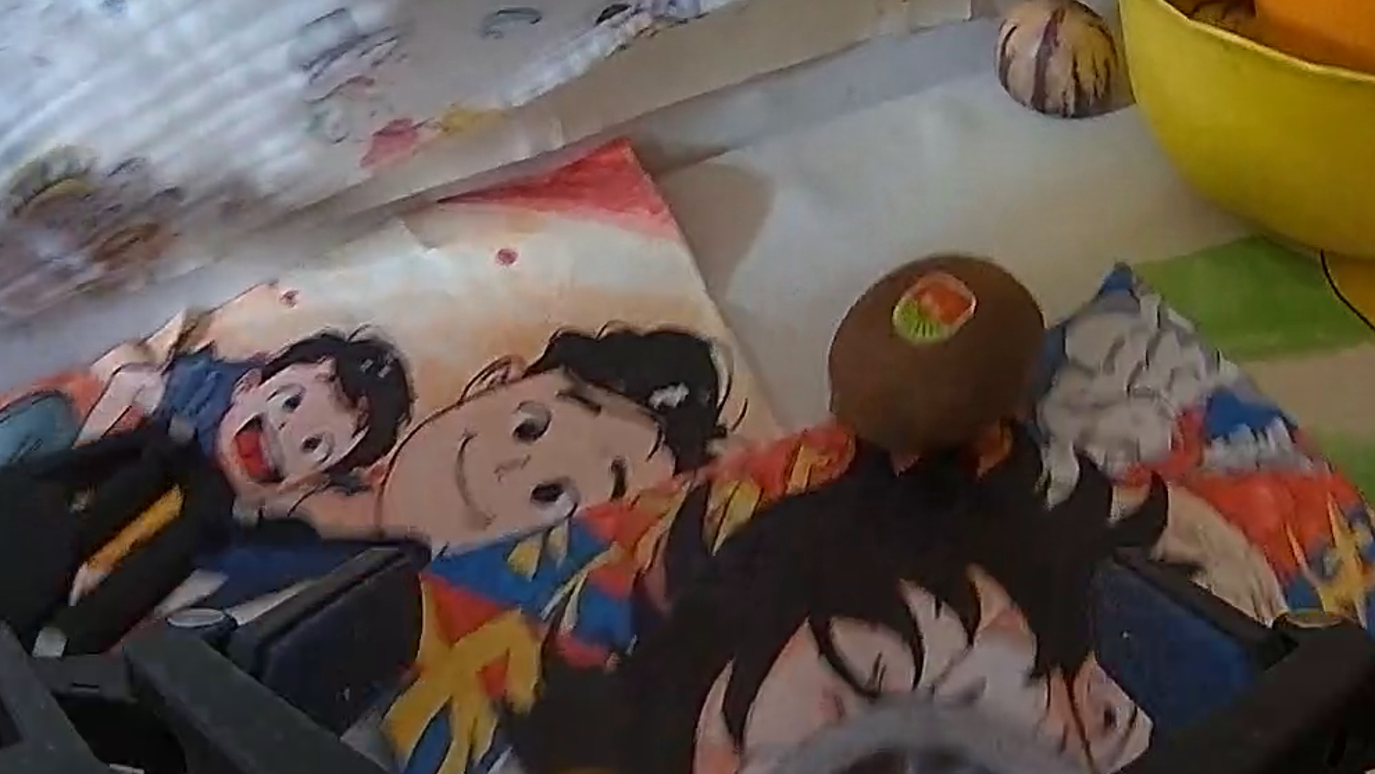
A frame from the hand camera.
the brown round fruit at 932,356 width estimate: 0.06 metres
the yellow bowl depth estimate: 0.27 metres
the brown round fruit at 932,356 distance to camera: 0.27 metres
